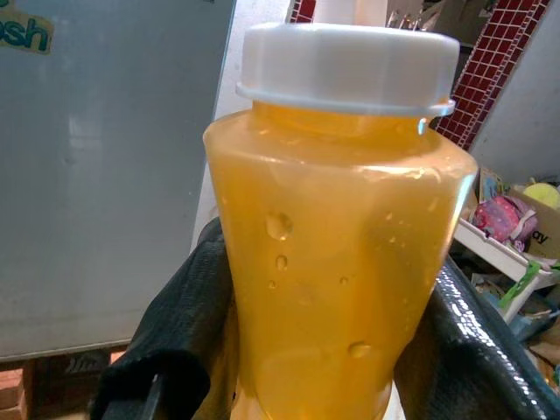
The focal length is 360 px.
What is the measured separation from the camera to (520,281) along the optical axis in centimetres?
127.4

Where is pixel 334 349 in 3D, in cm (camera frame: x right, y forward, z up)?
(1.0, 6.2, -2.5)

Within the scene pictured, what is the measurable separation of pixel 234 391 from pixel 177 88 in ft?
1.81

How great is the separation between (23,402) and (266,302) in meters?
0.89

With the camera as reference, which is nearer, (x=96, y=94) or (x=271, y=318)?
(x=271, y=318)

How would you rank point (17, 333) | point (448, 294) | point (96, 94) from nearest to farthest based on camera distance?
1. point (448, 294)
2. point (96, 94)
3. point (17, 333)

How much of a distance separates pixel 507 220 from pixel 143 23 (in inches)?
56.21

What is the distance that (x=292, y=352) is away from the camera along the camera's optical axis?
0.212 feet

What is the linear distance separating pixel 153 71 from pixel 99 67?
73 millimetres

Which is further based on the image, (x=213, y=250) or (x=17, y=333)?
(x=17, y=333)

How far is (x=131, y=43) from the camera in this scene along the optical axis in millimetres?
497

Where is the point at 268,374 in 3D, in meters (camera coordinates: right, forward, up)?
(-0.002, 0.069, -0.033)

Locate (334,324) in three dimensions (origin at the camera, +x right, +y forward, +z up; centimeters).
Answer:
(1.0, 6.0, -2.0)

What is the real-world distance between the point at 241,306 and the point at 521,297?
1.54 metres

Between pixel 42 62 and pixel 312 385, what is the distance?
558 mm

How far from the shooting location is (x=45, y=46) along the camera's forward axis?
45.9cm

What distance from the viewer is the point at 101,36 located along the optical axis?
47.9 centimetres

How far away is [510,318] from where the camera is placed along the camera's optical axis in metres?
1.32

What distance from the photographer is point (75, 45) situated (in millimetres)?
472

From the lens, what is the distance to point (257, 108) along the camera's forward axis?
6.4cm

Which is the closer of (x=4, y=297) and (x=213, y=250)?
(x=213, y=250)

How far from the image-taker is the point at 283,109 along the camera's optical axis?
0.06 m

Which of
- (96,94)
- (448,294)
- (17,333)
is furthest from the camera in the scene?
(17,333)
